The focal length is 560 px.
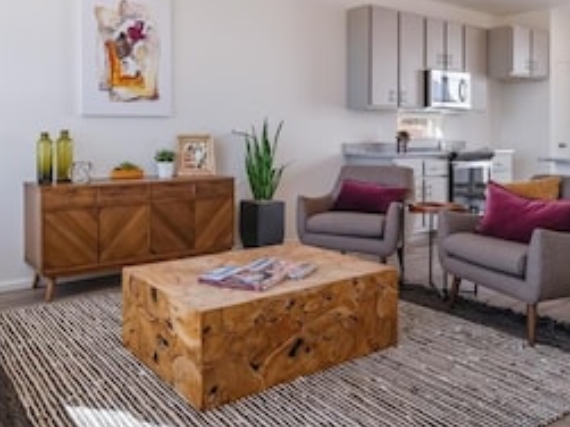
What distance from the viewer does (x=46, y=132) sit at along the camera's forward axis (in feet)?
12.0

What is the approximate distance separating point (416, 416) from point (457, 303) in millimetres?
1453

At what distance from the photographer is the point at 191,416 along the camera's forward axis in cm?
220

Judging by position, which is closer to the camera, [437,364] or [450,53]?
[437,364]

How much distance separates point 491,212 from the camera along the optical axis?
3.34 m

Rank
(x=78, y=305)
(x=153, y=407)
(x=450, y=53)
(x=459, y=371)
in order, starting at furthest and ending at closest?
(x=450, y=53) → (x=78, y=305) → (x=459, y=371) → (x=153, y=407)

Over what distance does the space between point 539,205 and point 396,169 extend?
1245 millimetres

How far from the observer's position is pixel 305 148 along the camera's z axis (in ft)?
17.5

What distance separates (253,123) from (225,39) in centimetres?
78

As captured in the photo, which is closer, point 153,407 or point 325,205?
point 153,407

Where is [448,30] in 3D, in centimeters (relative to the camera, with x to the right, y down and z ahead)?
(178, -205, 611)

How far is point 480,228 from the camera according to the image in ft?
11.1

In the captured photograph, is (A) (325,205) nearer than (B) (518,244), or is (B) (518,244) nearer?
(B) (518,244)

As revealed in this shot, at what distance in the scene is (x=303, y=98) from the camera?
523 centimetres

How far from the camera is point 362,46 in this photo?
5.35 metres

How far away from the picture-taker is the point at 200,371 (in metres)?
2.20

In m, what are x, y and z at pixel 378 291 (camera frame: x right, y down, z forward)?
(0.42, 0.34, 2.77)

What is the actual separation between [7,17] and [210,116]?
1.74 metres

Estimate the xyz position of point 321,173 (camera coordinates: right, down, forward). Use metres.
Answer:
(0.33, -0.43, 5.54)

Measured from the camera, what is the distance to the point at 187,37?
4.31 m

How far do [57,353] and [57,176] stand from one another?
133 centimetres

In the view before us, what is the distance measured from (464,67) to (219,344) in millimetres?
5218

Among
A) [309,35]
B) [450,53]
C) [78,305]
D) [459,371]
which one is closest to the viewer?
[459,371]
